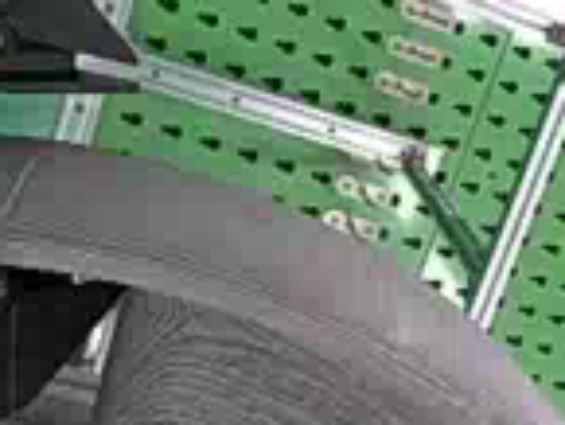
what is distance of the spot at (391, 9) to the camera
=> about 42.6in
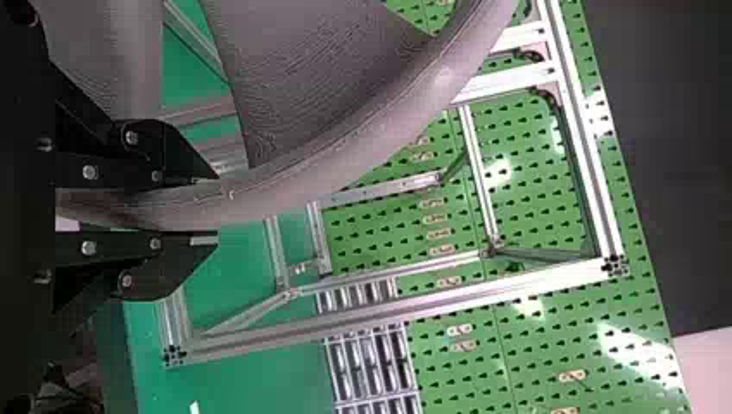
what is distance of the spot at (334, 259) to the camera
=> about 46.6in
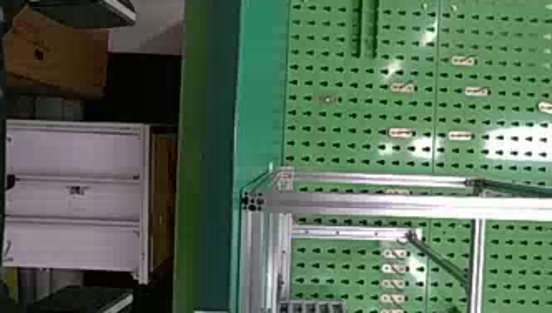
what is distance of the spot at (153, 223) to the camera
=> about 34.0in
